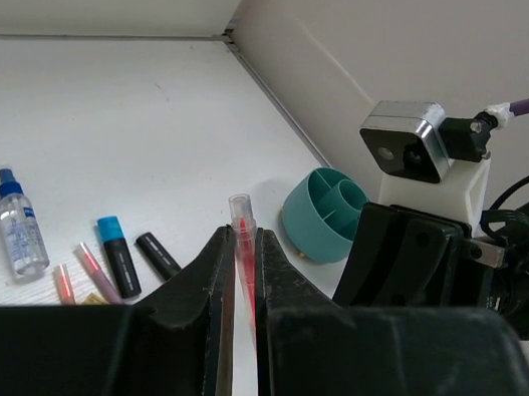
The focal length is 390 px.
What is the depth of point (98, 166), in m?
0.539
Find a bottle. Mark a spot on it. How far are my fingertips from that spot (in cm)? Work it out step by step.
Where the fingertips would meet: pixel (248, 237), depth ≈ 14.9 cm
Bottle: pixel (21, 233), depth ≈ 40.9 cm
Forward = object depth - fingertip depth = 40.9 - 14.9 = 26.0 cm
Right of the fingertips ≈ -24.9 cm
Down from the fingertips ≈ 2.5 cm
Distance = √(forward² + right² + down²) = √(26.0² + (-24.9)² + 2.5²) = 36.1 cm
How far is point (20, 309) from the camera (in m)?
0.034
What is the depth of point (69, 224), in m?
0.471
